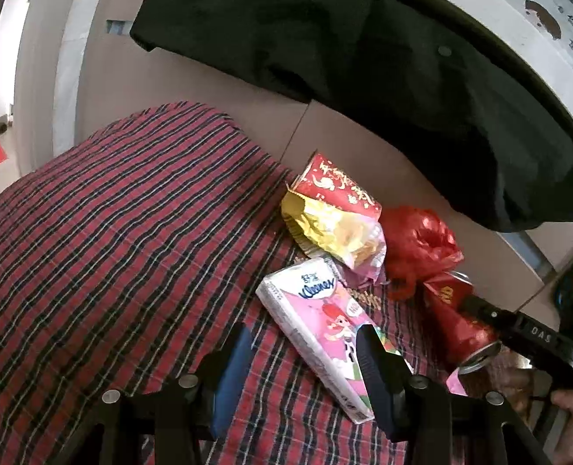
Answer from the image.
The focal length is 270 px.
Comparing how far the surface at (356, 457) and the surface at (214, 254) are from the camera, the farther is the surface at (214, 254).
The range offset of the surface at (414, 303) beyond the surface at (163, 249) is 2.9 inches.
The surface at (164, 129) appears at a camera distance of 10.3 inches.
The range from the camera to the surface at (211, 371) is 3.1 inches.
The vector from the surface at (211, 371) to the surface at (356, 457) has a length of 4.4 inches.
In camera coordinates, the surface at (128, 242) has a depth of 6.5 inches.
